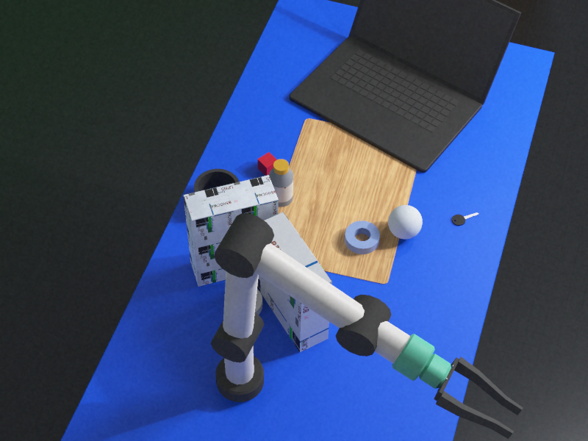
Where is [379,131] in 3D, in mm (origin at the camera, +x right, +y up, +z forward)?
(180, 188, 2347)

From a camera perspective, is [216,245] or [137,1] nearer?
[216,245]

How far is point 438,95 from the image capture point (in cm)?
241.0

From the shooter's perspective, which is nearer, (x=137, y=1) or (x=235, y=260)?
(x=235, y=260)

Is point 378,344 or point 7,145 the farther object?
point 7,145

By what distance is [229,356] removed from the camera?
186.2cm

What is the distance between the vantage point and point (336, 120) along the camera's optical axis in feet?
7.753

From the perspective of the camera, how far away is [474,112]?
2382mm

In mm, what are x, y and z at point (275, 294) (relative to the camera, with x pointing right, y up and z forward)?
(-33, -134, 2022)

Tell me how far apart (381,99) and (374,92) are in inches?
1.00

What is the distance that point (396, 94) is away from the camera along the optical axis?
241.0 centimetres

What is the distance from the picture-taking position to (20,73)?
3.725 m

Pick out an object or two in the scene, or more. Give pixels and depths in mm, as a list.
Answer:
- key (461, 219): 2221 mm
- ball (405, 222): 2142 mm

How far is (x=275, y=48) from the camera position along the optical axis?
8.227 ft

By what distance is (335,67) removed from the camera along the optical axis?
2458mm

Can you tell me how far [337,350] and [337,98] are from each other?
0.619 metres

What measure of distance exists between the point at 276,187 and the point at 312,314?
33.5cm
